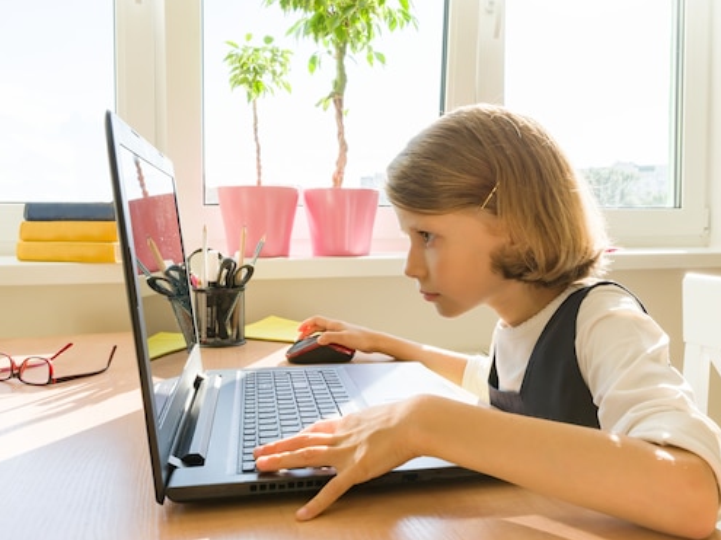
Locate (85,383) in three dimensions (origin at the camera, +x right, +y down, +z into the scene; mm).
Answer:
(-364, 150, 877)

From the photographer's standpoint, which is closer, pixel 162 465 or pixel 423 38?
pixel 162 465

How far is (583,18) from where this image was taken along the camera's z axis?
181cm

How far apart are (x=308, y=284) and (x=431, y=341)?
0.31 m

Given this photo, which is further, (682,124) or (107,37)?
(682,124)

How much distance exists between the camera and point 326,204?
140cm

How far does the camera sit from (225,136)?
1575 millimetres

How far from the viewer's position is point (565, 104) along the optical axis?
1.81 meters

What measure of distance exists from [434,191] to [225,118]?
90cm

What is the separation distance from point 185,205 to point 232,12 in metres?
0.47

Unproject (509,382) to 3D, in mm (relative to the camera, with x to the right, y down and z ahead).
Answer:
(199, 150, 885)

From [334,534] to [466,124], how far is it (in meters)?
0.57

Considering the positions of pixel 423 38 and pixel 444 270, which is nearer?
pixel 444 270

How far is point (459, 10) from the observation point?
1.66 meters

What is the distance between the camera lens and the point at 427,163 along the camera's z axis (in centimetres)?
84

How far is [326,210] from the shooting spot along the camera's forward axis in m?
1.40

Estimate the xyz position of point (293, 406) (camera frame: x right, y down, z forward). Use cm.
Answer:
(-7, 15, 73)

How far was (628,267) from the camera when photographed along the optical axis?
4.98ft

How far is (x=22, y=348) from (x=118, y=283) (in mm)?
239

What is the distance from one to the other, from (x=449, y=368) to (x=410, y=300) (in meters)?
0.44

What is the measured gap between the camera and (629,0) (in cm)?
185

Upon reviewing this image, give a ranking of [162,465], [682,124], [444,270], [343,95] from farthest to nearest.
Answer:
[682,124] → [343,95] → [444,270] → [162,465]

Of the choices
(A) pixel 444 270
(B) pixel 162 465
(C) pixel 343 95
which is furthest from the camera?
(C) pixel 343 95
